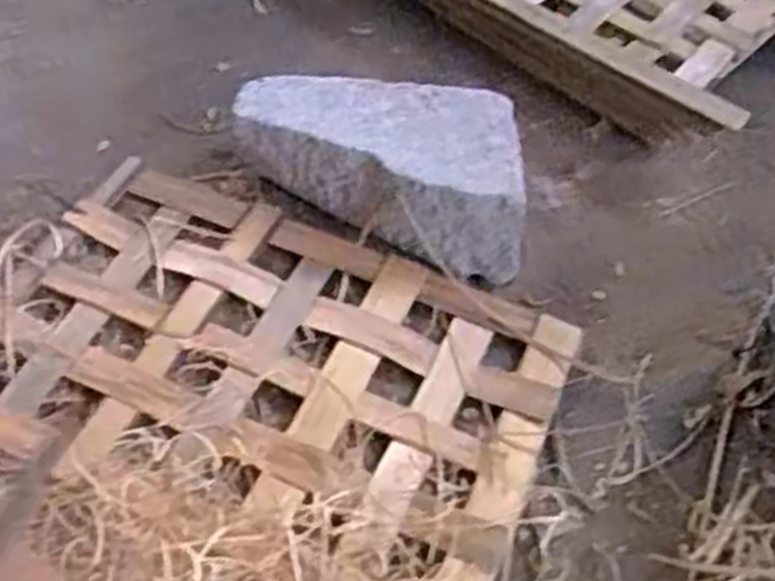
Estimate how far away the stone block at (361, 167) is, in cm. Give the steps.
Edges: (233, 140), (524, 164)
Actual size ~ 20.5 cm
Apparent size = sqrt((524 - 233)**2 + (164 - 140)**2) = 292 px
Focal length ~ 980 px
Depth = focal length * actual size / apparent size = 980 * 20.5 / 292 = 68.8 cm
